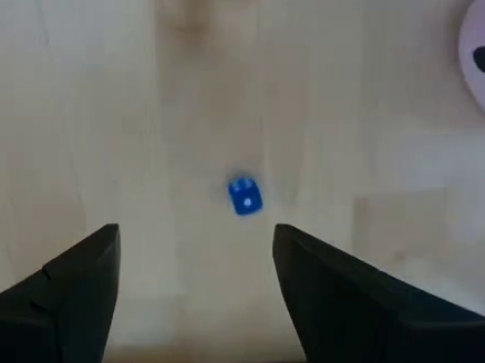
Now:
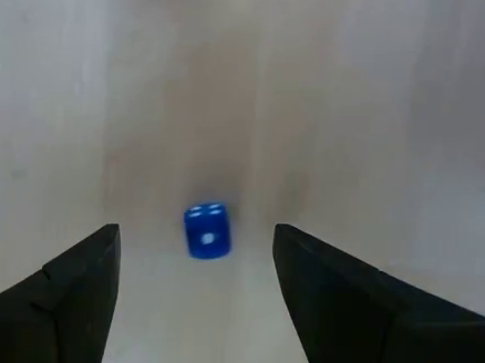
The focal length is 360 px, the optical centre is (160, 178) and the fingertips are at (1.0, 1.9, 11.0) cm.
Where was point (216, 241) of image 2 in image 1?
[253, 203]
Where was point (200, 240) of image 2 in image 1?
[243, 203]
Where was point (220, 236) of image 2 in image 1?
[256, 200]
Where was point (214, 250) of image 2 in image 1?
[252, 208]
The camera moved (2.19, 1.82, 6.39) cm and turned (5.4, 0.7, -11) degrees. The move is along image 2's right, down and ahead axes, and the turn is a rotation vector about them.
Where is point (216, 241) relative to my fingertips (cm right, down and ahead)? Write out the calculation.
In image 1: (253, 203)
Lens distortion: small
Corrected for the turn = (253, 203) rotated by (-5.4, -0.7, 11) degrees = (240, 254)
Shift in x = 240 - 216 = 24 px
Pixels from centre = 240 - 160 = 80 px
Depth = (focal length × move right - pixels from centre × move ahead) / shift = (360 × 2.19 - 80 × 6.39) / 24 = (788.4 - 511.2) / 24 = 277.2 / 24 = 11.5 cm
Right of the camera = (x - centre x) × depth / focal length = (216 - 160) × 11.5 / 360 = 1.8 cm
Down from the camera = (y - centre y) × depth / focal length = (241 - 178) × 11.5 / 360 = 2.0 cm
Offset = (right, down, depth) - fingertips = (1.8, 2.0, 11.5) - (1.0, 1.9, 11.0) = (0.8, 0.1, 0.5) cm
Is that point where the fingertips would close? yes
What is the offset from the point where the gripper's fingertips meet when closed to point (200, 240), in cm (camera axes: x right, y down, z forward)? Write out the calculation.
In image 1: (243, 203)
Lens distortion: small
Corrected for the turn = (243, 203) rotated by (-5.4, -0.7, 11) degrees = (230, 252)
Shift in x = 230 - 200 = 30 px
Pixels from centre = 230 - 160 = 70 px
Depth = (focal length × move right - pixels from centre × move ahead) / shift = (360 × 2.19 - 70 × 6.39) / 30 = (788.4 - 447.3) / 30 = 341.1 / 30 = 11.4 cm
Right of the camera = (x - centre x) × depth / focal length = (200 - 160) × 11.4 / 360 = 1.3 cm
Down from the camera = (y - centre y) × depth / focal length = (240 - 178) × 11.4 / 360 = 2.0 cm
Offset = (right, down, depth) - fingertips = (1.3, 2.0, 11.4) - (1.0, 1.9, 11.0) = (0.3, 0.1, 0.4) cm
Is that point where the fingertips would close? yes
